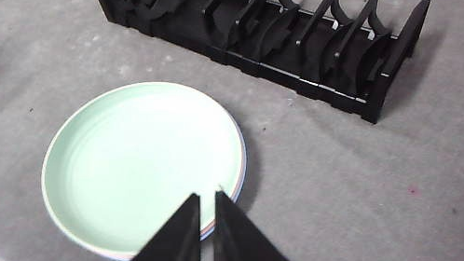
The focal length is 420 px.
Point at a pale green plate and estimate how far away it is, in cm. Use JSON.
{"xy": [147, 144], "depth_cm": 47.2}
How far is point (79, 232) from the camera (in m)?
0.41
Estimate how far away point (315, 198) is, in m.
0.41
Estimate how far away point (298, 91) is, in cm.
49.1
